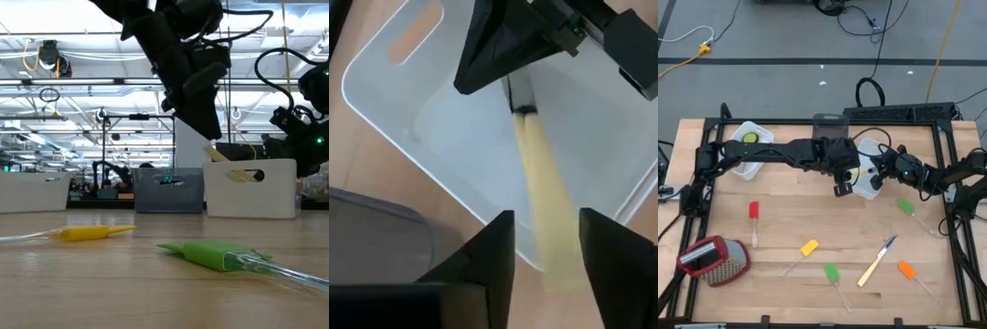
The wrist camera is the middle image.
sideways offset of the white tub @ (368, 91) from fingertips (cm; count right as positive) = -11.6
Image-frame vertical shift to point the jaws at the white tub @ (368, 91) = up
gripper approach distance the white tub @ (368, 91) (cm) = 11.7
